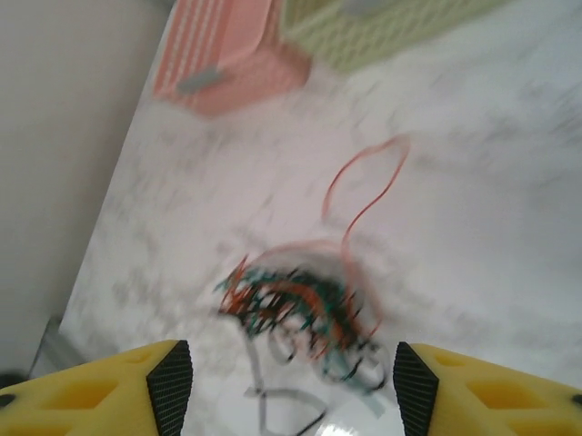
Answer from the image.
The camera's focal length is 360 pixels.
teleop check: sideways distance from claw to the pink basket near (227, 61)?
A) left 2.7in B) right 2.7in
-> A
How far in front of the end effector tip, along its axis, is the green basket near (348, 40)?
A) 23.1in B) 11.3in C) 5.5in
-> B
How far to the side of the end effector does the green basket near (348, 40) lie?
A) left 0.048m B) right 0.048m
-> B
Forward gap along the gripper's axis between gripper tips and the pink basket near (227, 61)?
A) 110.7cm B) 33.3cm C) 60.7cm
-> B
